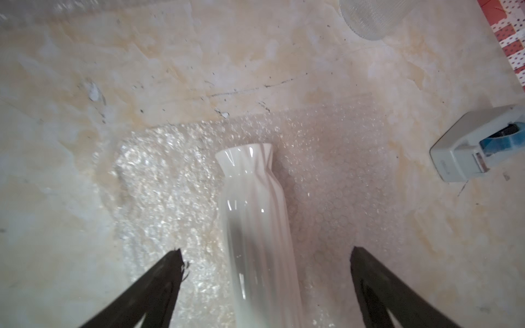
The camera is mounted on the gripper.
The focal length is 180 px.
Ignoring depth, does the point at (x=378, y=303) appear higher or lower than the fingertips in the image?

lower

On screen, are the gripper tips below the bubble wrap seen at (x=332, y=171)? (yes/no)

yes

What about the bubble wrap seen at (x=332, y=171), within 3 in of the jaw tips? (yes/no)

no

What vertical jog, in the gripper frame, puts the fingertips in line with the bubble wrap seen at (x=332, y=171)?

down 0.8 in

